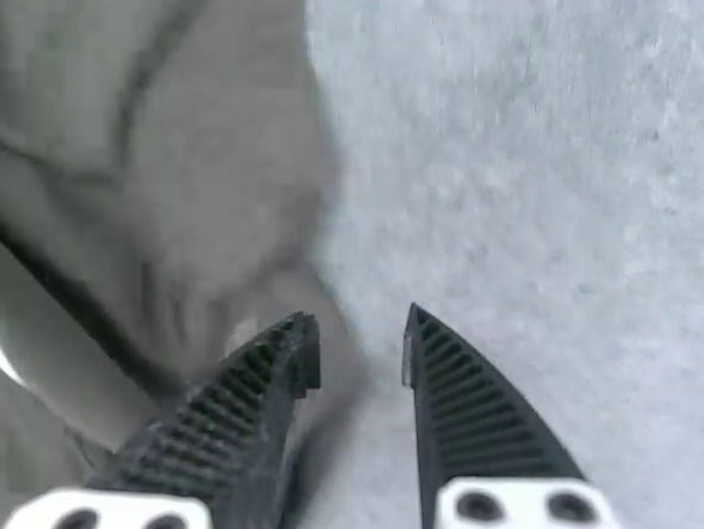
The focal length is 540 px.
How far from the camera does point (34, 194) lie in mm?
162

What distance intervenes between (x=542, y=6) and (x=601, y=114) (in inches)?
1.72

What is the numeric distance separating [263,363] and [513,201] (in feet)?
0.394

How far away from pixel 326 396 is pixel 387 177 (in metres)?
0.080

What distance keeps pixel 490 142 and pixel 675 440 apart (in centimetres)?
15.8

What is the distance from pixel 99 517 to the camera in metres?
0.072

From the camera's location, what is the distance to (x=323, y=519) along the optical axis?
0.677ft

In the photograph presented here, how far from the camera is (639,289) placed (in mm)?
217

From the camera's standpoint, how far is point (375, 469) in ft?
0.678

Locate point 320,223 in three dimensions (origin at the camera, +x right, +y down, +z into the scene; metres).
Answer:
(-0.011, -0.014, 0.180)

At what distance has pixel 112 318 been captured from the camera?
0.580ft

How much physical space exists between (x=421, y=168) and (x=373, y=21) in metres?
0.049

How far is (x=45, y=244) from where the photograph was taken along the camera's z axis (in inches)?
6.55

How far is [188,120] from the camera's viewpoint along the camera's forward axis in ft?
0.534

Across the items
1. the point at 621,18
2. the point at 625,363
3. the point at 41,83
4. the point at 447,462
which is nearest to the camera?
the point at 447,462

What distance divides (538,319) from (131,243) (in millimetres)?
148

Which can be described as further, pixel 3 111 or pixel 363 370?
pixel 363 370

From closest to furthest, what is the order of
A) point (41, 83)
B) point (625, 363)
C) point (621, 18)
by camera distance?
point (41, 83), point (621, 18), point (625, 363)

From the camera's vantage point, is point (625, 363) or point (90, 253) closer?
point (90, 253)

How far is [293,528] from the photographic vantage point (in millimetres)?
205

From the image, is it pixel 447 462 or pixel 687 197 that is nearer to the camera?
pixel 447 462

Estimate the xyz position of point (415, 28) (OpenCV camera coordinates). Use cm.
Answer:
(2.0, -7.5, 17.3)

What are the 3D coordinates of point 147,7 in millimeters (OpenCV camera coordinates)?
(-58, -72, 153)
